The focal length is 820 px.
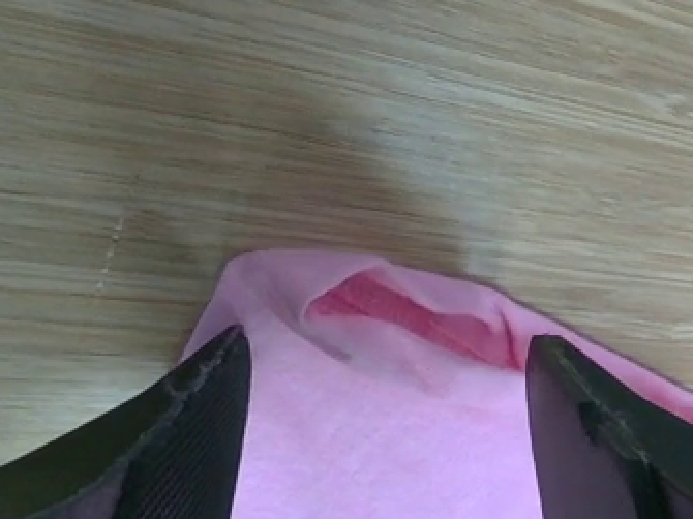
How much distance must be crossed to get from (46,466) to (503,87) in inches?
4.00

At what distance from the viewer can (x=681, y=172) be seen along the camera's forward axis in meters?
0.169

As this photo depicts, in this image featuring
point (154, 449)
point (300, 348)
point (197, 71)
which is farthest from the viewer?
point (300, 348)

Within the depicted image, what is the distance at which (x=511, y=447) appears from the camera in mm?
187

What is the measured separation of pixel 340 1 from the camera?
0.438 feet

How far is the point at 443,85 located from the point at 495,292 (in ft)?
0.151

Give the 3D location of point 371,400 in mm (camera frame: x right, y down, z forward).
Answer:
(5, 29, 168)

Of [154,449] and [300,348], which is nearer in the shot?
[154,449]

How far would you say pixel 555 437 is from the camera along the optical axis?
116 mm

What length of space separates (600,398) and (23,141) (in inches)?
3.69

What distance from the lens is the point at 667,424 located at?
0.307ft

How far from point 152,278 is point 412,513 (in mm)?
85

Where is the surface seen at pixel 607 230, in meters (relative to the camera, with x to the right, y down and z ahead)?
(0.056, -0.006, 0.170)

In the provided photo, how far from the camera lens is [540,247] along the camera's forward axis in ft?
0.546

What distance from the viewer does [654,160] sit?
16.6 cm

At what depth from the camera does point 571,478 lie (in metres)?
0.106

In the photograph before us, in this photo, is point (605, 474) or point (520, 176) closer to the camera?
point (605, 474)

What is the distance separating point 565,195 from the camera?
0.163m

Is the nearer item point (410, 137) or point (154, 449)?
point (154, 449)

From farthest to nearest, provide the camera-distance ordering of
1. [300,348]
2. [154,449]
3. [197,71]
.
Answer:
[300,348] → [197,71] → [154,449]

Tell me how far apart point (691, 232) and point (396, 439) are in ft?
0.265

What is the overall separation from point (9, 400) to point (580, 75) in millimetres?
120

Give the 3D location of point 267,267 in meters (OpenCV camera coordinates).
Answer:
(-0.014, 0.001, 0.149)
